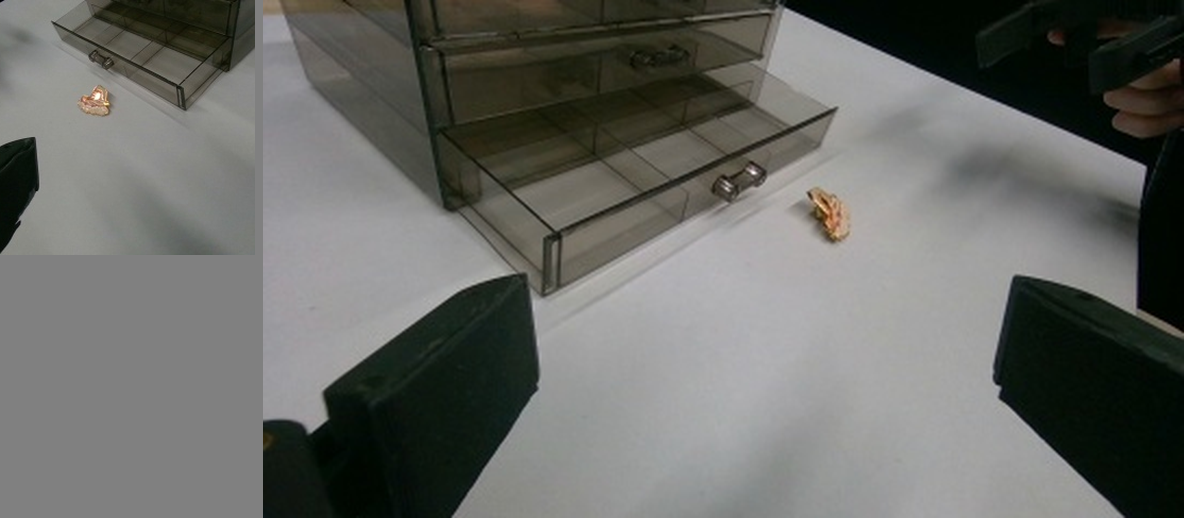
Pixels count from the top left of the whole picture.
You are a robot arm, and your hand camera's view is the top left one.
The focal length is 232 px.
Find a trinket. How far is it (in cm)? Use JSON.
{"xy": [95, 100], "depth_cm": 24.0}
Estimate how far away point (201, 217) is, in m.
0.16
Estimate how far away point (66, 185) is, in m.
0.20
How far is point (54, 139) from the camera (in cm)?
23.3
